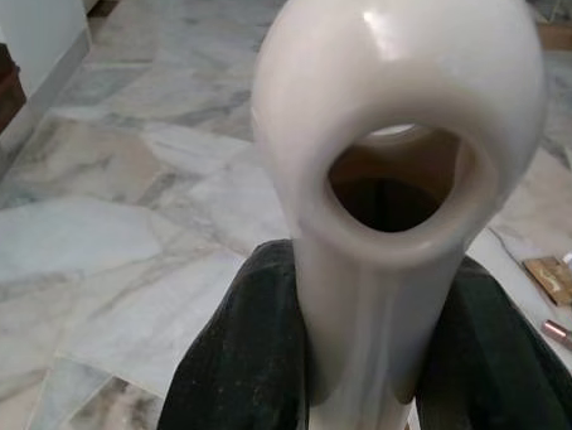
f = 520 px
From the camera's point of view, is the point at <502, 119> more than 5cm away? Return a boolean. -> true
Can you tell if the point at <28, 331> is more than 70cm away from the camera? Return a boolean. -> true
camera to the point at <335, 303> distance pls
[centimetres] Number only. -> 6
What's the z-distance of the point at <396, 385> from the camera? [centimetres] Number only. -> 8
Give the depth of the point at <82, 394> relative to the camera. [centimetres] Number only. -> 91
